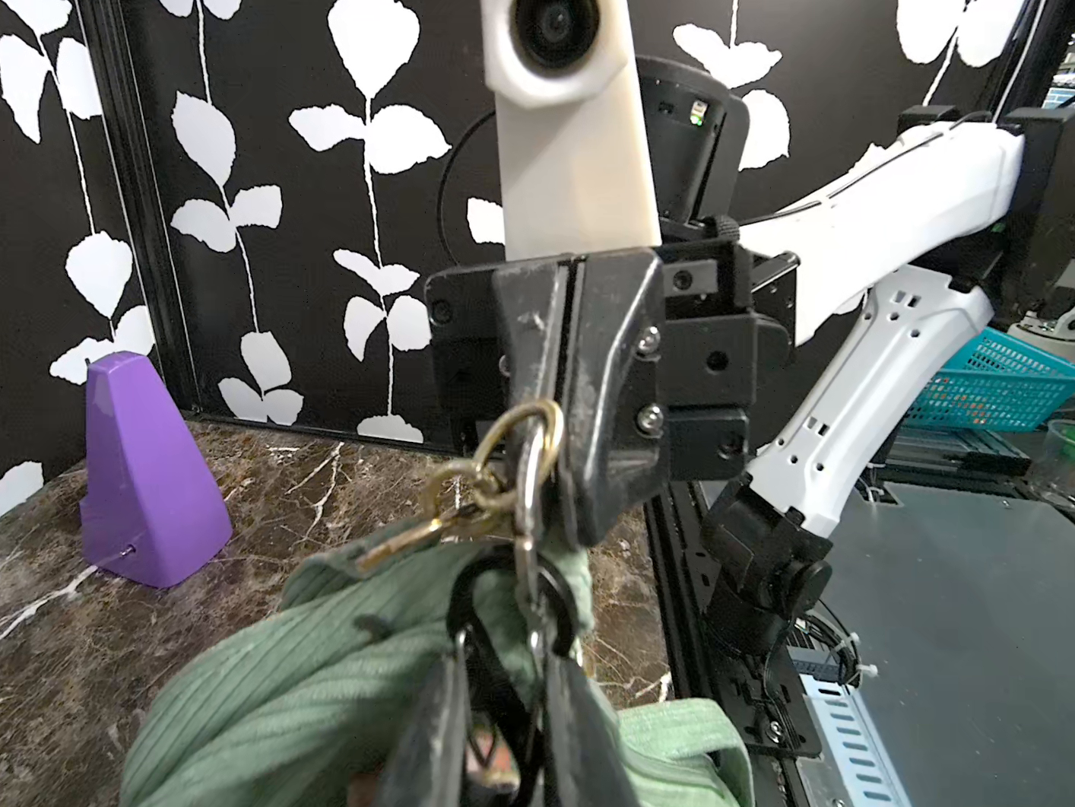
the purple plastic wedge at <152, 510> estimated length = 184 millimeters.
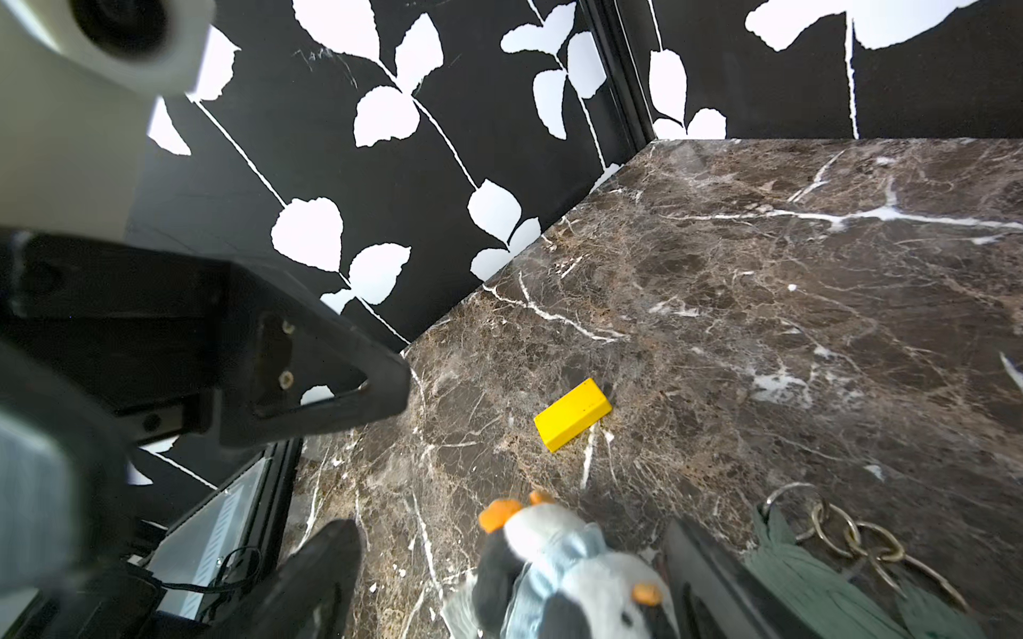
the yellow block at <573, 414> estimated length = 58 millimeters.
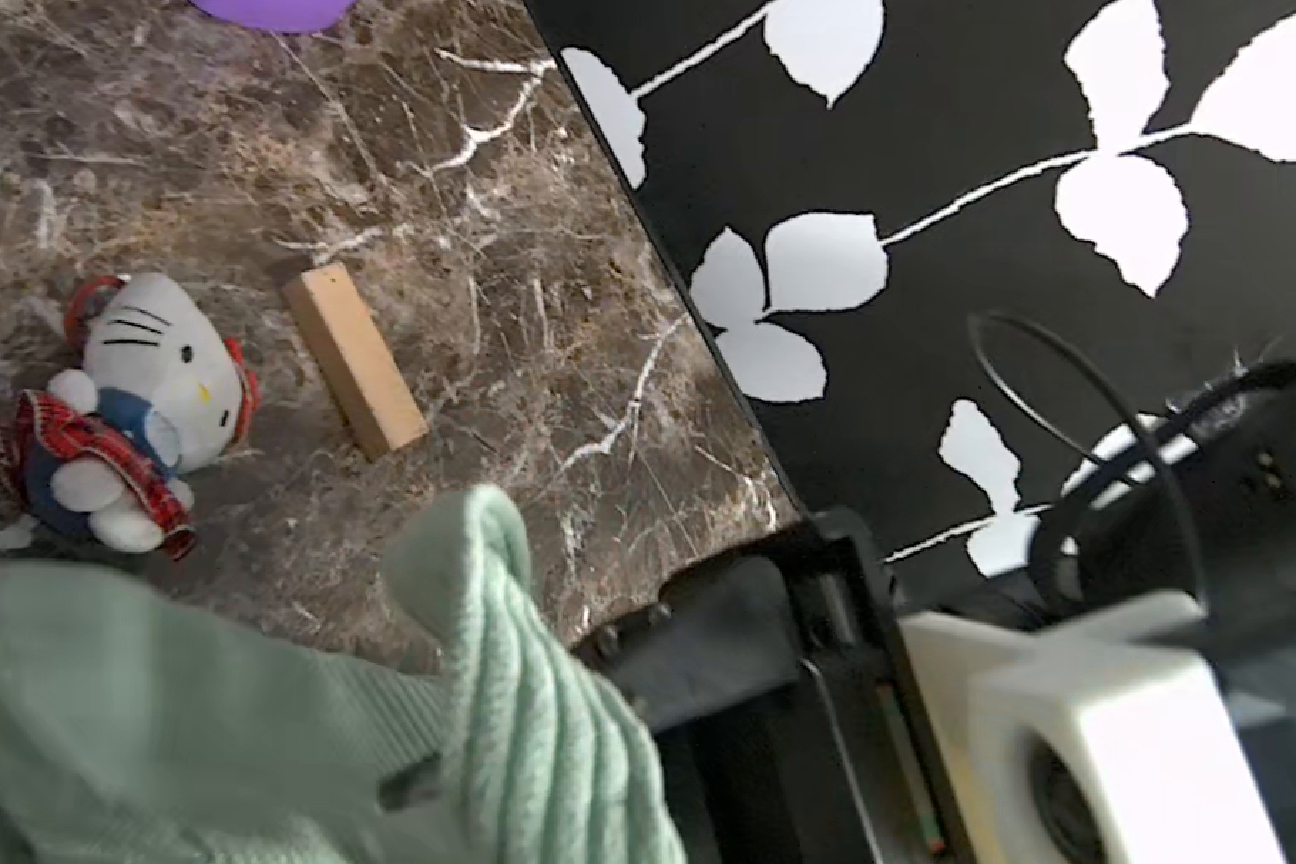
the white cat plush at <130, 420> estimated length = 76 millimeters.
